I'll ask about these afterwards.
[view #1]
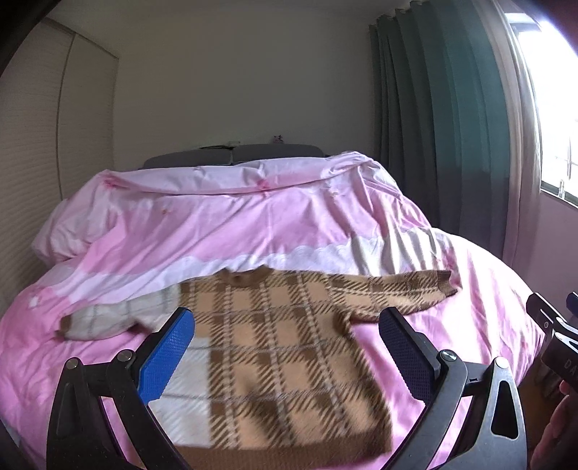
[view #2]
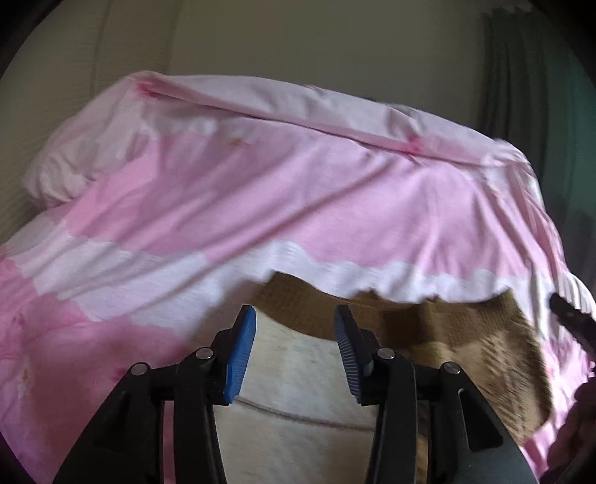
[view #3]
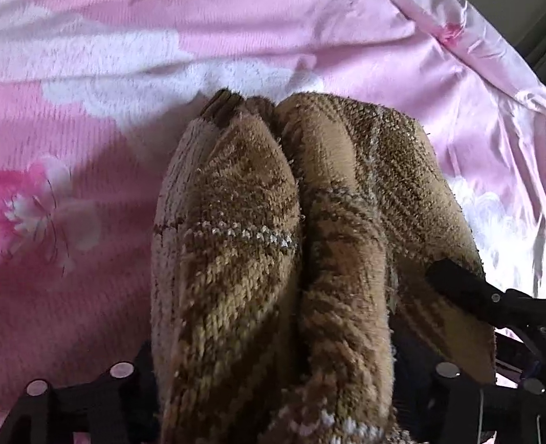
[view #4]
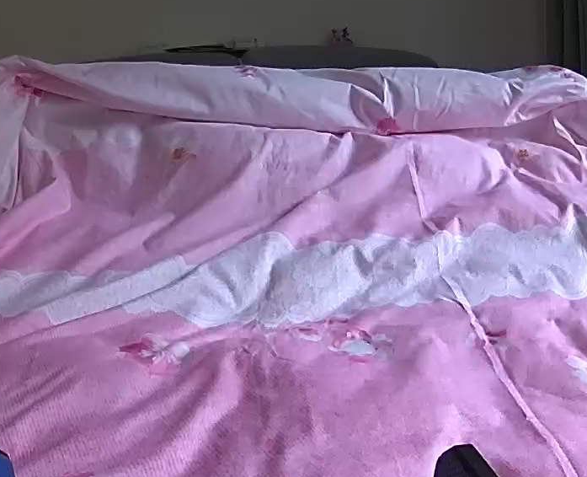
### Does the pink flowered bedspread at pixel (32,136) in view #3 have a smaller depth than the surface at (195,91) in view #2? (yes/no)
Yes.

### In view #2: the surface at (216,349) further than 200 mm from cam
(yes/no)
No.

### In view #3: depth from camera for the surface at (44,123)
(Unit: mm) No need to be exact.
Approximately 135 mm.

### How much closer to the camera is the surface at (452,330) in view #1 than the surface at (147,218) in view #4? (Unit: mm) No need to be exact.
359 mm.

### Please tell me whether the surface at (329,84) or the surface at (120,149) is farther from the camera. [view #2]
The surface at (329,84).

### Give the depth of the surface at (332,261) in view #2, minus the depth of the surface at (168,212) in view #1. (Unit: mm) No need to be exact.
-376 mm.

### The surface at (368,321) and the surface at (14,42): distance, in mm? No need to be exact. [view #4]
Approximately 2337 mm.

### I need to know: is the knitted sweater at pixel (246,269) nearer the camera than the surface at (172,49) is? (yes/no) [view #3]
Yes.

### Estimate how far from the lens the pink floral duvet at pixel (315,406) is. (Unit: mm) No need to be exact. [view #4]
Approximately 400 mm.

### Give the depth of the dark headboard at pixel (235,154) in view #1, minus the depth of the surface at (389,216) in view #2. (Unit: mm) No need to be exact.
1539 mm.

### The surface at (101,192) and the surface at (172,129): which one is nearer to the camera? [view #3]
The surface at (101,192).

